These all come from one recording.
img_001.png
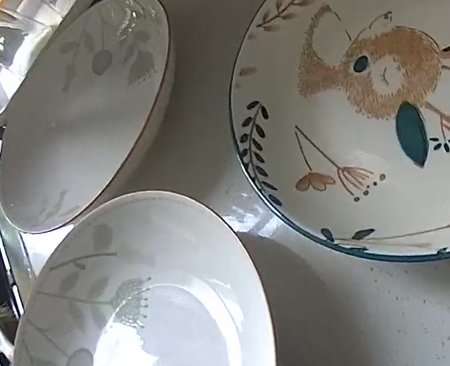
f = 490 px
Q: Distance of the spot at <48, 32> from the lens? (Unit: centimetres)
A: 46.8
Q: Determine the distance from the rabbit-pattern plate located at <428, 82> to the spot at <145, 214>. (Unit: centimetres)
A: 15.2
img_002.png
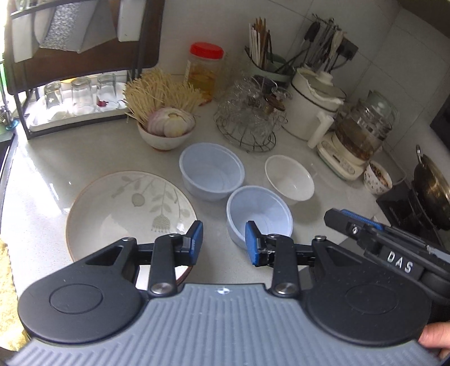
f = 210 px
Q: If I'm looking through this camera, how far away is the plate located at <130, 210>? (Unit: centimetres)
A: 29.7
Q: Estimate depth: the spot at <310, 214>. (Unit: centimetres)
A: 43.3
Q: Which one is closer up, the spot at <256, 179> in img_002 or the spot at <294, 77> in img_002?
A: spot at <256, 179> in img_002
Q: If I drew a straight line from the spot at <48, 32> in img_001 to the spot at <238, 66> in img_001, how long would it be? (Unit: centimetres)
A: 30.5
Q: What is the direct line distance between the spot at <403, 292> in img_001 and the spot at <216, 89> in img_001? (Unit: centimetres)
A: 16.5
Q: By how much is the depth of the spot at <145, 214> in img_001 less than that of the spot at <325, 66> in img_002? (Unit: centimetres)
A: 38.0
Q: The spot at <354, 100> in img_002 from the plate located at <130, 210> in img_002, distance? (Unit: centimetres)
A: 126.5
